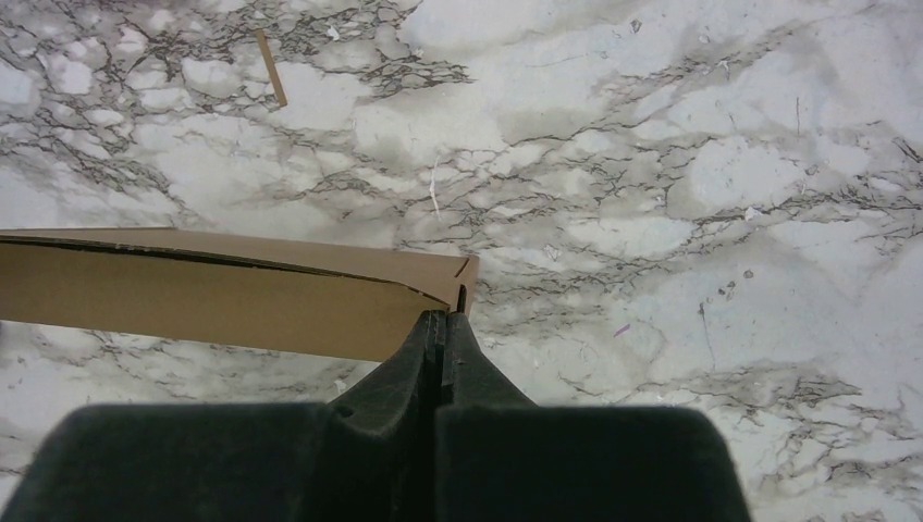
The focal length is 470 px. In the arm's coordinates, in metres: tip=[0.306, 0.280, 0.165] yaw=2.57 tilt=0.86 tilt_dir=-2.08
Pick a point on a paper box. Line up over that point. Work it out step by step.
Paper box: pixel (290, 296)
Going straight down, the gripper lands at: (475, 290)
Gap right in the picture ≈ -0.056 m
Gap up in the picture ≈ 0.008 m
Picture right, in the arm's axes = (cos(yaw), sin(yaw)) = (cos(2.57), sin(2.57)) = (-0.841, 0.541)
Picture up, in the arm's axes = (-sin(yaw), cos(yaw)) = (-0.541, -0.841)
Move = gap right · picture right + gap up · picture up = -0.056 · (-0.841, 0.541) + 0.008 · (-0.541, -0.841) = (0.043, -0.037) m
Goal = tip + move = (0.306, 0.280) + (0.043, -0.037) = (0.349, 0.243) m
Distance to move = √(0.043² + (-0.037)²) = 0.057 m
Lined up to begin with (within 0.02 m)? 0.057 ≥ 0.02, so no
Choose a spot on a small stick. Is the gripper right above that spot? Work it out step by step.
Small stick: pixel (260, 37)
Going straight down, the gripper lands at: (475, 290)
Gap right in the picture ≈ -0.132 m
Gap up in the picture ≈ 0.160 m
Picture right, in the arm's axes = (cos(yaw), sin(yaw)) = (cos(2.57), sin(2.57)) = (-0.841, 0.541)
Picture up, in the arm's axes = (-sin(yaw), cos(yaw)) = (-0.541, -0.841)
Move = gap right · picture right + gap up · picture up = -0.132 · (-0.841, 0.541) + 0.160 · (-0.541, -0.841) = (0.024, -0.206) m
Goal = tip + move = (0.306, 0.280) + (0.024, -0.206) = (0.330, 0.074) m
Distance to move = √(0.024² + (-0.206)²) = 0.207 m
Lined up (within 0.02 m)? 0.207 ≥ 0.02, so no
